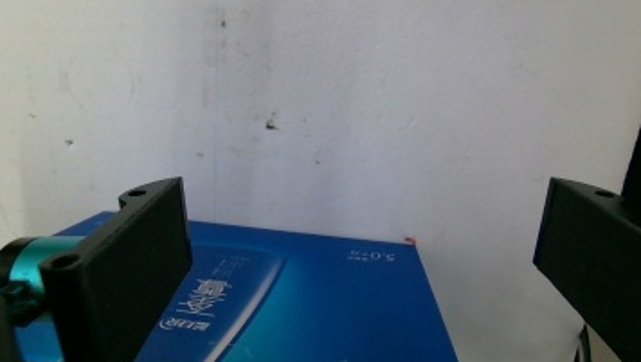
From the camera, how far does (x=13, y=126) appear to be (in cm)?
29.7

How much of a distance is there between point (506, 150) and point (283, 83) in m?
0.17

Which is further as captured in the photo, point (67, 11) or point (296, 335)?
point (67, 11)

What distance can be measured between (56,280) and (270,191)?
9.17 inches

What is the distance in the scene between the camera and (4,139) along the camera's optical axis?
0.985ft

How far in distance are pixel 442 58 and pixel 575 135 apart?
11.0 centimetres

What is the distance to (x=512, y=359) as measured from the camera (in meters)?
0.32

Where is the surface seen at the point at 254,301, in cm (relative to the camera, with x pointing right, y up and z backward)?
(-3.4, -6.2, -20.0)

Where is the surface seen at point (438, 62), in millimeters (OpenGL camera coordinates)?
(80, 81, -265)

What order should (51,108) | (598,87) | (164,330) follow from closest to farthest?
1. (164,330)
2. (598,87)
3. (51,108)

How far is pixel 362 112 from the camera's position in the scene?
0.907 ft

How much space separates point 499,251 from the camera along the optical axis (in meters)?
0.29

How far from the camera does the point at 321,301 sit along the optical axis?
0.21 metres

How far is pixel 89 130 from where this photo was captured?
294 millimetres

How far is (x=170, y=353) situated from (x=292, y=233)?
0.488 ft

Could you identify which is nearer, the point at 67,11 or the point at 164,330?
the point at 164,330

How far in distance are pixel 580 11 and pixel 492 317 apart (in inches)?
9.04

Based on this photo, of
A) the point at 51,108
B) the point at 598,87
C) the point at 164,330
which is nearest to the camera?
the point at 164,330

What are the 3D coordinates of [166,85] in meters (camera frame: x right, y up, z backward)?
(-0.110, 0.068, -0.282)

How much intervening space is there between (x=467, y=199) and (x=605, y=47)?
0.14m

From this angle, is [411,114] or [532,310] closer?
[411,114]

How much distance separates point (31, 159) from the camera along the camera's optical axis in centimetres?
30.3

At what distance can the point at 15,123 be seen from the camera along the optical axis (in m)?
0.30
